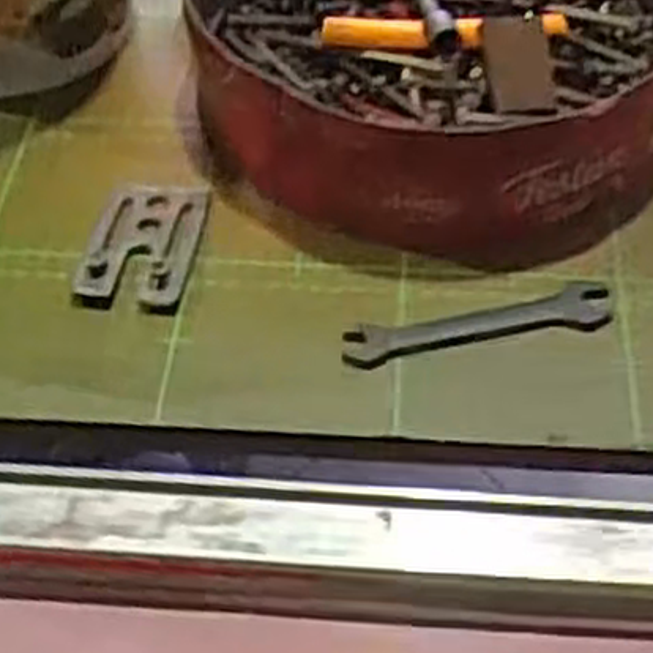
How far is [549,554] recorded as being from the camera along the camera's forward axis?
45.4 centimetres

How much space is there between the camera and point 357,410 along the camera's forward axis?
0.533 meters

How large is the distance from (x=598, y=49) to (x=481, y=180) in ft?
0.467

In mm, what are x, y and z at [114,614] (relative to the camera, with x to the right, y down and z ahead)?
(-78, 106, 466)

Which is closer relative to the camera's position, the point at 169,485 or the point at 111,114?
the point at 169,485

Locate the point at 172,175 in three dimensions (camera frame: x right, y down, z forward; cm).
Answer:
(-8.1, -7.9, 64.9)

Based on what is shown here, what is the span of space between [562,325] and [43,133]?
0.298 metres

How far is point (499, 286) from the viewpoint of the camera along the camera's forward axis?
0.577 m

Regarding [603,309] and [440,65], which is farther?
[440,65]

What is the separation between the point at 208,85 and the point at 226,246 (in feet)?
0.304

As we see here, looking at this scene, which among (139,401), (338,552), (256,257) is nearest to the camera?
(338,552)

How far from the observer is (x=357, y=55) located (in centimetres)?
64.5

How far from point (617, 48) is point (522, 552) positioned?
1.051ft

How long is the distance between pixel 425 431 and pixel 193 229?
158 mm

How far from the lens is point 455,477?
52.7 cm

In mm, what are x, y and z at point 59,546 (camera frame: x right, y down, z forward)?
(-98, 80, 460)

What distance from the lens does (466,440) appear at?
0.523m

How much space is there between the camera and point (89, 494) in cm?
47.3

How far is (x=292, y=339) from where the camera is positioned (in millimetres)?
556

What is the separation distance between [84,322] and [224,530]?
0.496 feet

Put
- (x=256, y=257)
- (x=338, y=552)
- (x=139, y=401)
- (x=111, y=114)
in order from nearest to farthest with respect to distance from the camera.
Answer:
(x=338, y=552) < (x=139, y=401) < (x=256, y=257) < (x=111, y=114)

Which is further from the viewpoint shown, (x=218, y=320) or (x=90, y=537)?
(x=218, y=320)

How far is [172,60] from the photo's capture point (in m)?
0.697
